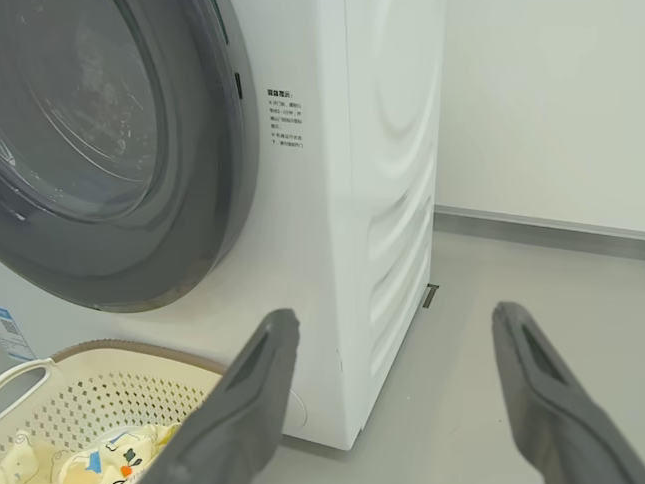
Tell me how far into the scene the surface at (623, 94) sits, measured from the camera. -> About 86.9 centimetres from the camera.
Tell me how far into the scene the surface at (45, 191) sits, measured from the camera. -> About 62.6 centimetres from the camera.
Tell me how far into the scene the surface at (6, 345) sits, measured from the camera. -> About 83.5 centimetres from the camera.
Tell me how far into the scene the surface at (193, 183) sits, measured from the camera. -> About 45.1 centimetres from the camera.
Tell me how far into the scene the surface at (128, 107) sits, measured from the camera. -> About 53.4 centimetres from the camera.
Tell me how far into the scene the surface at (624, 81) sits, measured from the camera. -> About 86.0 centimetres from the camera.
